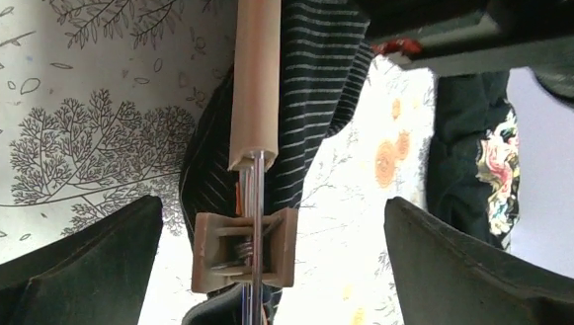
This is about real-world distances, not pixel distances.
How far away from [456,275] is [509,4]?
0.227 feet

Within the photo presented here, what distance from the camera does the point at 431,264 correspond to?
0.10m

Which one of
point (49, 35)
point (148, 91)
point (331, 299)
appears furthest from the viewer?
point (331, 299)

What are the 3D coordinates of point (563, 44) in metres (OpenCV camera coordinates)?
(0.065, -0.028, 0.099)

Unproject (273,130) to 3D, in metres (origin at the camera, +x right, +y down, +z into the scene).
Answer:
(-0.004, -0.009, 0.117)

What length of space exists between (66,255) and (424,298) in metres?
0.09

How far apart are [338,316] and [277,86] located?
0.27 metres

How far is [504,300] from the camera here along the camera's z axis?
72 millimetres

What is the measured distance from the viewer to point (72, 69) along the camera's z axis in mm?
174

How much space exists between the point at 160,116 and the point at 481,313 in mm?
170

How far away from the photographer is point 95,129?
0.602 ft

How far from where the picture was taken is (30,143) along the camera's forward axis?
0.16m

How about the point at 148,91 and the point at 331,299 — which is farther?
the point at 331,299

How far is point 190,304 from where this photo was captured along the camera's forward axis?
229mm

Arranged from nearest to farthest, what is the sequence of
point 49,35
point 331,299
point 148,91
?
1. point 49,35
2. point 148,91
3. point 331,299

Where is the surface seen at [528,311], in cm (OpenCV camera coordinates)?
(3.7, 2.3, 6.5)

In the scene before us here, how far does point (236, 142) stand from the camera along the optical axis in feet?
0.38

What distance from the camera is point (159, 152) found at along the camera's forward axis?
8.23 inches

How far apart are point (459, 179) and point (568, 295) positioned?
1.444 feet

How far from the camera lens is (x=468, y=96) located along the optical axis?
0.48 metres

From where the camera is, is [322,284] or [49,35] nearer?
[49,35]

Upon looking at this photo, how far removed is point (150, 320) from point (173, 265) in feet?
0.09

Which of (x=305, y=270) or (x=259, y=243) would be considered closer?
(x=259, y=243)
